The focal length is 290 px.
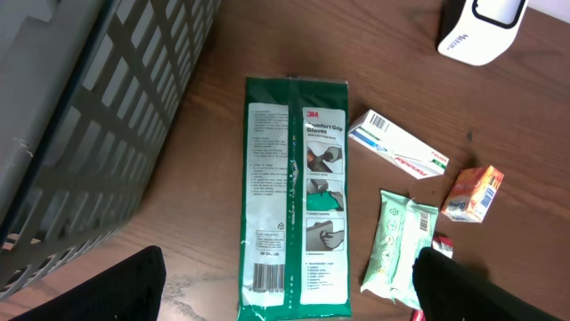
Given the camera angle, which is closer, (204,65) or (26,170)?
(26,170)

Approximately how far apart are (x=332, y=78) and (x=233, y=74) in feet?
0.448

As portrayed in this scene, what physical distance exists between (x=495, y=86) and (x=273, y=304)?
0.467m

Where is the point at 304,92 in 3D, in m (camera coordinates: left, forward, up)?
(-0.023, 0.388, 0.092)

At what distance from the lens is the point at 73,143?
0.132 meters

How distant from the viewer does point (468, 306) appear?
68 mm

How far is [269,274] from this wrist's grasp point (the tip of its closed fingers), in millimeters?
261

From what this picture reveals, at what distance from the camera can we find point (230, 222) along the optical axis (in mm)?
352

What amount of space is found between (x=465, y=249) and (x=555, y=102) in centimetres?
30.0

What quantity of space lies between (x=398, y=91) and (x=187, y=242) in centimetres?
35.3

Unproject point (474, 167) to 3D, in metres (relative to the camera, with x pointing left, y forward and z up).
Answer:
(-0.277, 0.425, -0.009)

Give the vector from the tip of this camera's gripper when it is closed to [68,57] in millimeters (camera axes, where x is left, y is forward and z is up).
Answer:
(80, 10, 72)

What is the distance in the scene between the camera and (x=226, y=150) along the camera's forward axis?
365 mm

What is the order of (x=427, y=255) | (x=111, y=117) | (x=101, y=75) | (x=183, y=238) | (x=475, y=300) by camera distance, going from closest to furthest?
(x=475, y=300)
(x=427, y=255)
(x=101, y=75)
(x=111, y=117)
(x=183, y=238)

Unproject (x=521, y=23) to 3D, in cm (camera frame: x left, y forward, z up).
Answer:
(-40.0, 48.8, 23.4)

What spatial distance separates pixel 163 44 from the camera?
0.654ft

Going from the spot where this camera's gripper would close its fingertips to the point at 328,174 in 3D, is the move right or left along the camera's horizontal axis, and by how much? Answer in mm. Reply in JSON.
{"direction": "right", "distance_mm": 53}

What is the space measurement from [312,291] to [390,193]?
0.530 feet

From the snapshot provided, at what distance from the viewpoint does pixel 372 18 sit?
1.430ft

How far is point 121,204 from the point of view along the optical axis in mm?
255

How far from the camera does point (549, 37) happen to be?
0.494 metres

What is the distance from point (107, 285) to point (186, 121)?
315 millimetres

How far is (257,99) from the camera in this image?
37.7 cm

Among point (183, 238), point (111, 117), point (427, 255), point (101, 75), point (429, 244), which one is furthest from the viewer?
point (429, 244)

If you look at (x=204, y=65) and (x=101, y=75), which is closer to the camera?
(x=101, y=75)

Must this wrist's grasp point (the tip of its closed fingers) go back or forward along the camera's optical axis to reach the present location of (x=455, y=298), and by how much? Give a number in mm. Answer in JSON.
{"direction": "back", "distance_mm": 22}

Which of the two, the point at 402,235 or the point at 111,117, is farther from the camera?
the point at 402,235
